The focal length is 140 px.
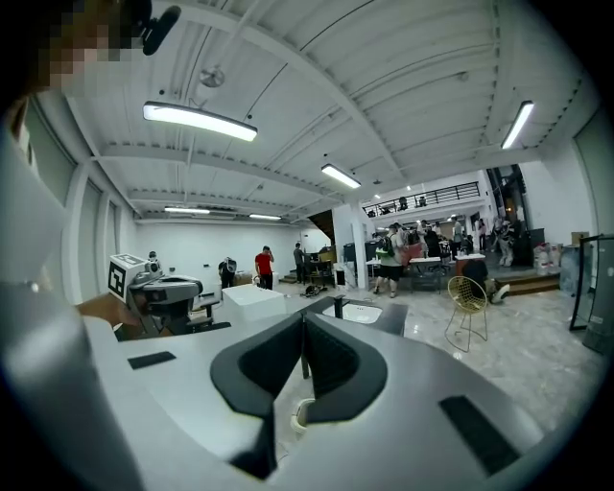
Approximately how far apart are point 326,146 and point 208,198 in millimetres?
3131

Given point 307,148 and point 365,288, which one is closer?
point 307,148

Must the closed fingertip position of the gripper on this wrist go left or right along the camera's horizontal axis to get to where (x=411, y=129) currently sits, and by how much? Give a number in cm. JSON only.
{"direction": "right", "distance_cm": 156.5}

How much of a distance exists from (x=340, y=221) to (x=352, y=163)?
8.412 feet

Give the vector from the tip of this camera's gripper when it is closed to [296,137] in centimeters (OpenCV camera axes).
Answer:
(-16.3, -157.6, 174.6)

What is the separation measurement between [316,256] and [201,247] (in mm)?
4056

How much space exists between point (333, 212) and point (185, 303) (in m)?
5.00

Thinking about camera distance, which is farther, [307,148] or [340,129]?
[307,148]

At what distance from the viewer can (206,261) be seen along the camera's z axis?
14.060ft

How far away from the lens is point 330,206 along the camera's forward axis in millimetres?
4859

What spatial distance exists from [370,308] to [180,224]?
5486mm

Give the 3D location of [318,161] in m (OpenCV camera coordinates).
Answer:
(0.180, -1.514, 2.537)

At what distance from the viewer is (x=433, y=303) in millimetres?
2190

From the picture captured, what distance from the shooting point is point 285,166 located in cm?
260.4

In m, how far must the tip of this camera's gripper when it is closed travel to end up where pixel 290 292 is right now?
4.64

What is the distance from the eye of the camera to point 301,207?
16.975 feet

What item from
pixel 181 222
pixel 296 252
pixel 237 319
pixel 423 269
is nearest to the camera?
pixel 237 319

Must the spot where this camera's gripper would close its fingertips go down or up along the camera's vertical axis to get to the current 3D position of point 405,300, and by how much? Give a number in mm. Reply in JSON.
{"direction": "down", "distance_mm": 1226}

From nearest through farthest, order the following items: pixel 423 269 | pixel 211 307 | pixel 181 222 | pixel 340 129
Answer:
pixel 211 307
pixel 340 129
pixel 423 269
pixel 181 222

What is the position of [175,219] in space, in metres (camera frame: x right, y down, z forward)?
(-4.010, -0.668, 3.410)

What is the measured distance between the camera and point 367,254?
4.20 m

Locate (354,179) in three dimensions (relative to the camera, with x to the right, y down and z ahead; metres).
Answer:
(0.951, -1.277, 2.792)

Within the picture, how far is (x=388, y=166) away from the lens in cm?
272.4

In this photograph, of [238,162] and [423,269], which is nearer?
[238,162]

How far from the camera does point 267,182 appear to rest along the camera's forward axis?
316.2 centimetres

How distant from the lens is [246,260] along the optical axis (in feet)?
17.27

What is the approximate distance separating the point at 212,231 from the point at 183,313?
17.421 feet
